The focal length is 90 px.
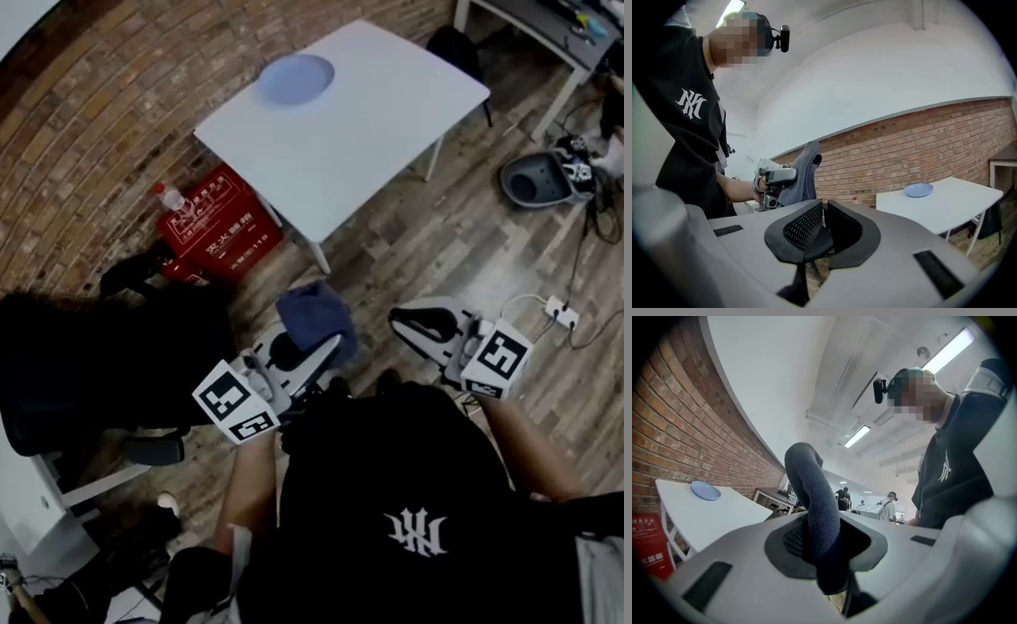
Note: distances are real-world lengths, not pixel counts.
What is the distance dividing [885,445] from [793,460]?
340.1 cm

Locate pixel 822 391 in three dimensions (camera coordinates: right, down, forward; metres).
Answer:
(-0.021, -1.801, 1.756)

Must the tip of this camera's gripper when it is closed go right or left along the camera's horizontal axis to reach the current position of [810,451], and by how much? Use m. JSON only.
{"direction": "left", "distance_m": 0.023}

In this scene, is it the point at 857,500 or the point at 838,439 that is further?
the point at 857,500

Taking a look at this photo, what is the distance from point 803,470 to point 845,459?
3.899 m

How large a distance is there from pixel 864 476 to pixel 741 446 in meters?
4.229

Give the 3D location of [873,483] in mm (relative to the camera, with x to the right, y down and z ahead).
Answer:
(2376, 720, 3960)

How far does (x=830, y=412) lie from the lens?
2288 mm

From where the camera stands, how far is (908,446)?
233.2cm

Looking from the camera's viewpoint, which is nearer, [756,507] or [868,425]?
[756,507]

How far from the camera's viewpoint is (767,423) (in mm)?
884

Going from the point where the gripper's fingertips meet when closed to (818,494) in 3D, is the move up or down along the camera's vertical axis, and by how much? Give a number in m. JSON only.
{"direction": "up", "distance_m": 0.030}

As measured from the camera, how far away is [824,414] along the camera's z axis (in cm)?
239.9

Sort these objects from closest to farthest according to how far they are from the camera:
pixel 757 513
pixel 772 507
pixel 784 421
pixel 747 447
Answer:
1. pixel 757 513
2. pixel 747 447
3. pixel 784 421
4. pixel 772 507

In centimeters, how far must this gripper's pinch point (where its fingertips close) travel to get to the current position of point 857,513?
16.9

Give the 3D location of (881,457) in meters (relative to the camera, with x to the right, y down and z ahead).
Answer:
(2.348, -0.439, 3.352)

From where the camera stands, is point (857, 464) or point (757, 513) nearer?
point (757, 513)

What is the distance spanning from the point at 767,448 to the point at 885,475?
4.684m

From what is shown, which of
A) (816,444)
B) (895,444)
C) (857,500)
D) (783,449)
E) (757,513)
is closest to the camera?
(757,513)

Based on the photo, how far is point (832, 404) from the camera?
6.664 ft

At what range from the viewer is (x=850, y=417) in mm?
2138

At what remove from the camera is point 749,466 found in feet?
3.457

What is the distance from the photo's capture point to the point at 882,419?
1767mm

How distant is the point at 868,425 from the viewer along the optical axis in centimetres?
214.4

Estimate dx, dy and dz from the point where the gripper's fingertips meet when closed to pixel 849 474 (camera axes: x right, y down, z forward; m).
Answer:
(1.114, 0.191, 3.795)

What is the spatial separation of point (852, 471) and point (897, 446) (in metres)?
2.052

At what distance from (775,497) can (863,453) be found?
3.379 meters
